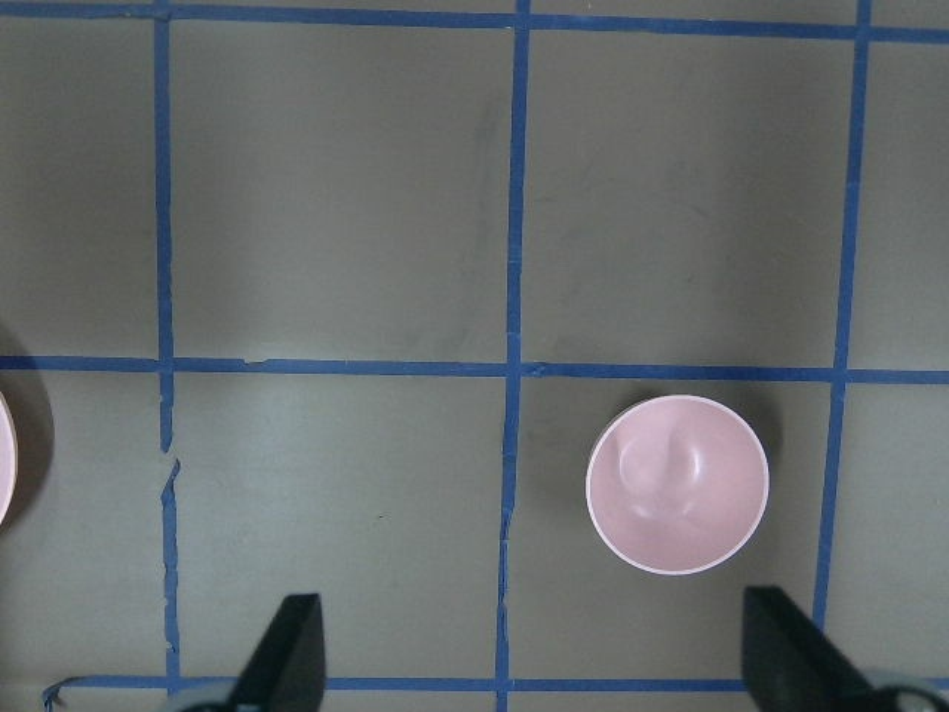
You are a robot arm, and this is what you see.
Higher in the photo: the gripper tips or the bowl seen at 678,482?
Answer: The bowl seen at 678,482 is higher in the photo.
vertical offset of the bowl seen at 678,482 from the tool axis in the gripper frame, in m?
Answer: The gripper should go 0.067 metres down.
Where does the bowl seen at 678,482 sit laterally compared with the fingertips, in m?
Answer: That's 0.130 metres right.
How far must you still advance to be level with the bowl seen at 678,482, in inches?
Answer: Still 13.1 inches.
